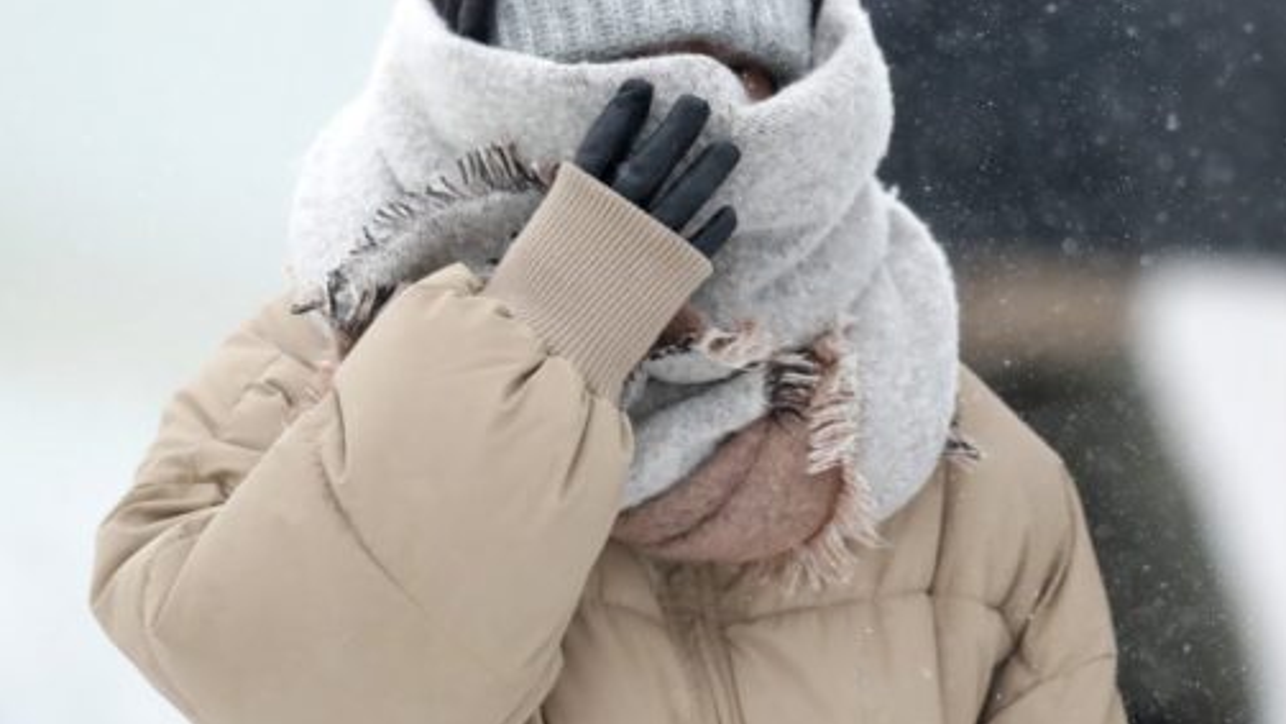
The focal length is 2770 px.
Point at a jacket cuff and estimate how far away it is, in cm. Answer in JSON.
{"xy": [596, 277], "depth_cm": 162.3}
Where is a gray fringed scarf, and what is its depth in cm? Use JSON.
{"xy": [760, 290], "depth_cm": 177.5}
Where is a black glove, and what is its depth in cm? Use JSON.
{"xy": [660, 162], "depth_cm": 164.3}
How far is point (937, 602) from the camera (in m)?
1.83
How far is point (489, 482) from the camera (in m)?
1.60
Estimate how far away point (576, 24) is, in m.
1.72
